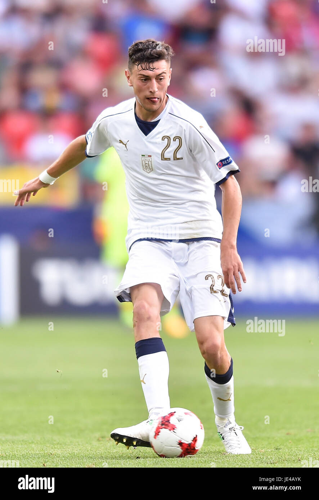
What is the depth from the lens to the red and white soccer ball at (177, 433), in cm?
690.2
